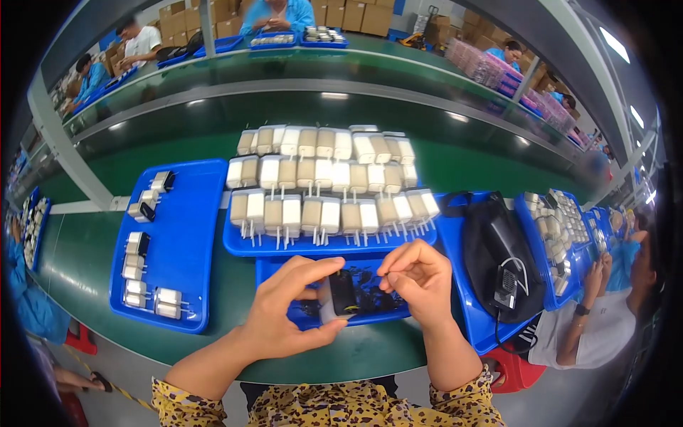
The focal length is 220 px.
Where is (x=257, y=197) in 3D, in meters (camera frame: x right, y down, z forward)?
(-0.108, -0.024, 0.273)

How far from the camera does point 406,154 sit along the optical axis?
0.318 m

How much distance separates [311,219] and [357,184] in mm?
74

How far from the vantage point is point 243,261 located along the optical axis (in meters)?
0.323

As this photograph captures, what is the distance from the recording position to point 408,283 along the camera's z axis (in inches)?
8.16

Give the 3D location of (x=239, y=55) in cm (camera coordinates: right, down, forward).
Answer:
(-53.9, -86.4, 85.3)

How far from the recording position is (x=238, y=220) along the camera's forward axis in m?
0.264

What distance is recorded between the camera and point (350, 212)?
0.283 metres

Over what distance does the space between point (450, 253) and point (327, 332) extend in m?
0.278

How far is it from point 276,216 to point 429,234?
23.5 cm

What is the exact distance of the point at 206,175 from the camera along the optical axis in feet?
1.226

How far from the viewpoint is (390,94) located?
4.935 ft

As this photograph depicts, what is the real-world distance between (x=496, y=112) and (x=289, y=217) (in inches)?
74.78

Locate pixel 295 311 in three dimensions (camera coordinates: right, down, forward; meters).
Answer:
(-0.066, 0.143, 0.301)

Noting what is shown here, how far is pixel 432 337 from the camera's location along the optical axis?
23.2cm

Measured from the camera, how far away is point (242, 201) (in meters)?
0.266
